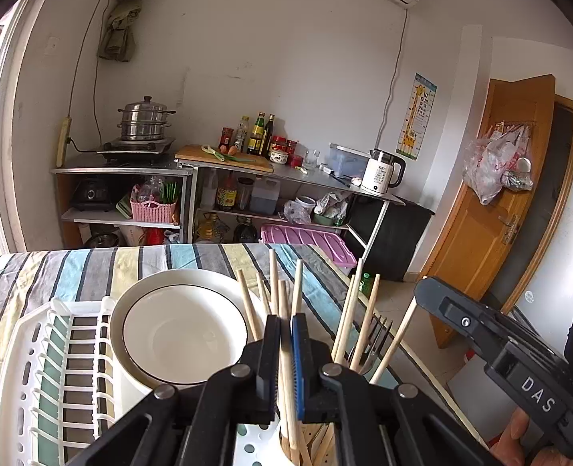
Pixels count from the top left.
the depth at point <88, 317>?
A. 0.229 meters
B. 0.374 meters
A. 0.229 meters
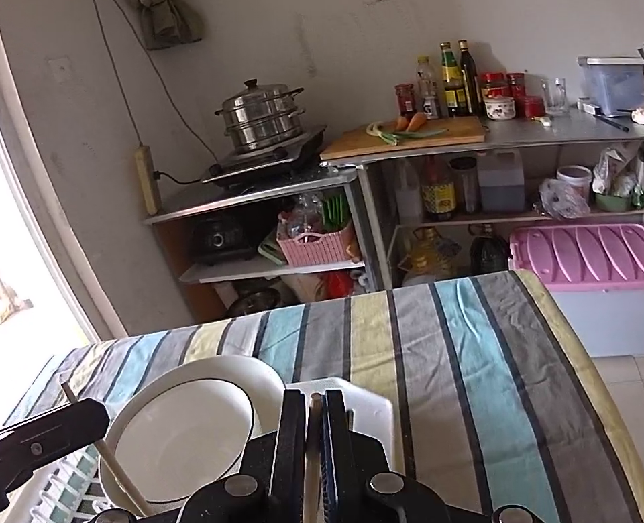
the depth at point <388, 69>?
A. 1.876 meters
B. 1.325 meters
B. 1.325 meters
